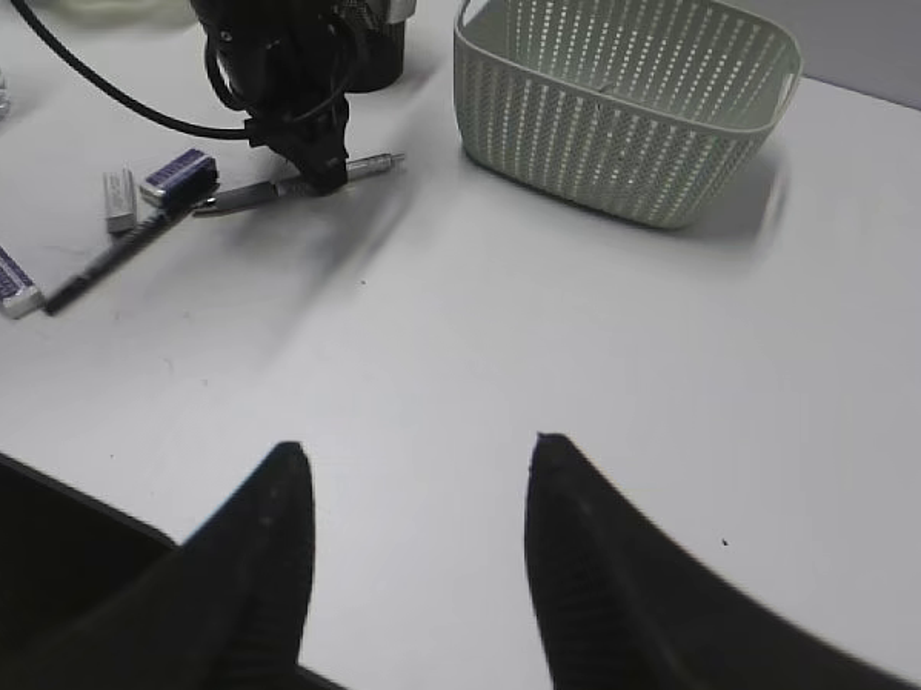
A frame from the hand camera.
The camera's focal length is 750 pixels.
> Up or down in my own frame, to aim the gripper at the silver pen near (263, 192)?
In the gripper's frame, the vertical direction toward the silver pen near (263, 192) is down.
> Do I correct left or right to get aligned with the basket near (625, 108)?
To center on the basket near (625, 108), the arm must translate right.
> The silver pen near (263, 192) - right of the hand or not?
no
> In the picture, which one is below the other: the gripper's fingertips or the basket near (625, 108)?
The gripper's fingertips appear below the basket near (625, 108) in the picture.
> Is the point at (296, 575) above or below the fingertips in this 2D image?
In the 2D image, the point at (296, 575) is below the fingertips.
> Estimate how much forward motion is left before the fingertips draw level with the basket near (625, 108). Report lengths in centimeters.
The approach depth from the fingertips to the basket near (625, 108) is about 33.6 centimeters.
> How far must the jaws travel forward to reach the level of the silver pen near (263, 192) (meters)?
The silver pen near (263, 192) lies ahead of the gripper tips, along the gripper axis, by 0.378 meters.
